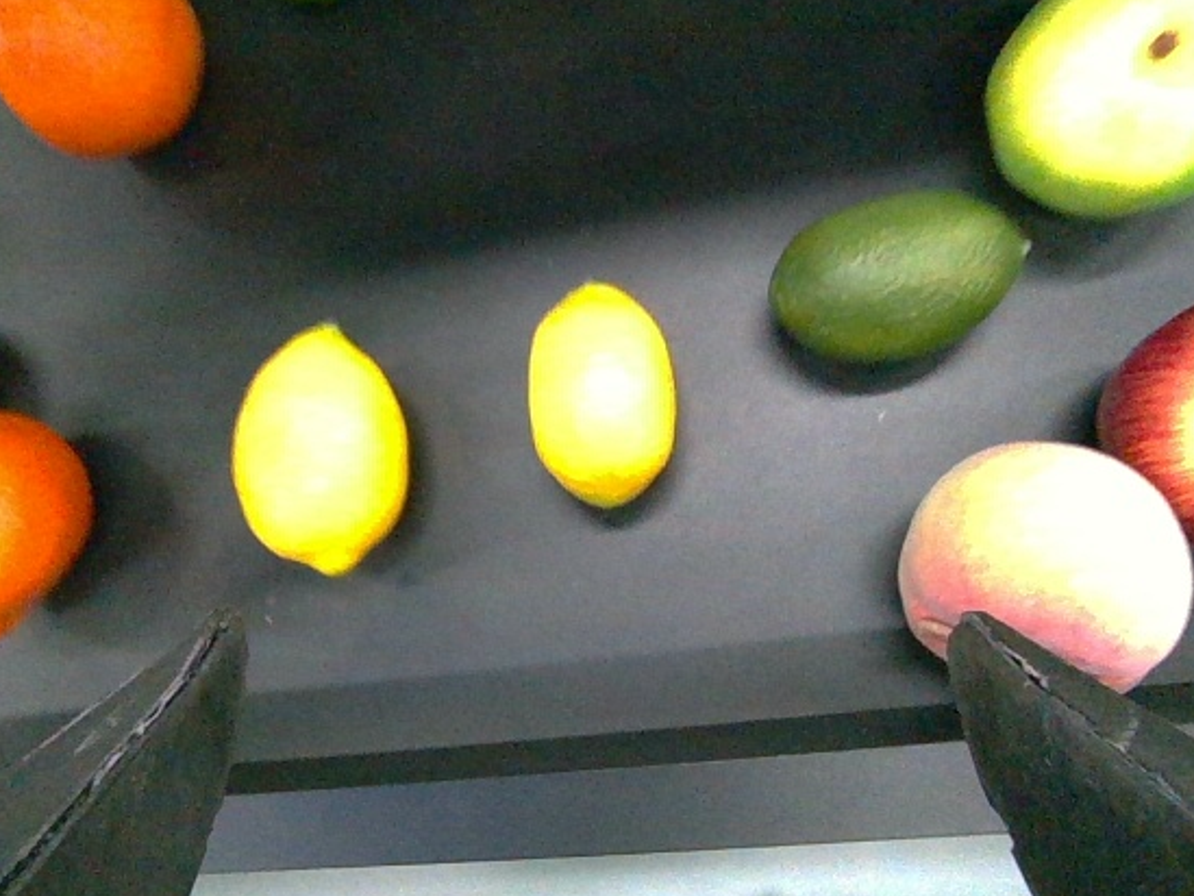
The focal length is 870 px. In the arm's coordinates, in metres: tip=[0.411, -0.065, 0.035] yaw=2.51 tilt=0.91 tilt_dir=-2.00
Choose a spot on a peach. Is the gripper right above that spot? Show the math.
Peach: at (1053, 557)
Going straight down, the gripper lands at: (689, 733)
Gap right in the picture: about 0.092 m
Gap up in the picture: about 0.037 m
Picture right, in the arm's axes = (cos(yaw), sin(yaw)) = (cos(2.51), sin(2.51)) = (-0.807, 0.590)
Picture up, in the arm's axes = (-sin(yaw), cos(yaw)) = (-0.590, -0.807)
Move = gap right * picture right + gap up * picture up = 0.092 * (-0.807, 0.590) + 0.037 * (-0.590, -0.807) = (-0.096, 0.024) m
Goal = tip + move = (0.411, -0.065) + (-0.096, 0.024) = (0.315, -0.041) m
Length of the move = sqrt((-0.096)^2 + 0.024^2) = 0.099 m
Lined up (within 0.02 m)? 0.099 >= 0.02, so no
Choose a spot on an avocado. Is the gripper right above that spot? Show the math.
Avocado: at (894, 272)
Going straight down, the gripper lands at: (689, 733)
Gap right in the picture: about 0.072 m
Gap up in the picture: about 0.131 m
Picture right, in the arm's axes = (cos(yaw), sin(yaw)) = (cos(2.51), sin(2.51)) = (-0.807, 0.590)
Picture up, in the arm's axes = (-sin(yaw), cos(yaw)) = (-0.590, -0.807)
Move = gap right * picture right + gap up * picture up = 0.072 * (-0.807, 0.590) + 0.131 * (-0.590, -0.807) = (-0.135, -0.063) m
Goal = tip + move = (0.411, -0.065) + (-0.135, -0.063) = (0.276, -0.128) m
Length of the move = sqrt((-0.135)^2 + (-0.063)^2) = 0.149 m
Lined up (within 0.02 m)? 0.149 >= 0.02, so no
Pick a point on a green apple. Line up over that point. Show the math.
Green apple: at (1108, 81)
Going straight down, the gripper lands at: (689, 733)
Gap right in the picture: about 0.132 m
Gap up in the picture: about 0.173 m
Picture right, in the arm's axes = (cos(yaw), sin(yaw)) = (cos(2.51), sin(2.51)) = (-0.807, 0.590)
Picture up, in the arm's axes = (-sin(yaw), cos(yaw)) = (-0.590, -0.807)
Move = gap right * picture right + gap up * picture up = 0.132 * (-0.807, 0.590) + 0.173 * (-0.590, -0.807) = (-0.209, -0.062) m
Goal = tip + move = (0.411, -0.065) + (-0.209, -0.062) = (0.202, -0.127) m
Length of the move = sqrt((-0.209)^2 + (-0.062)^2) = 0.218 m
Already lined up (within 0.02 m)? 0.218 >= 0.02, so no
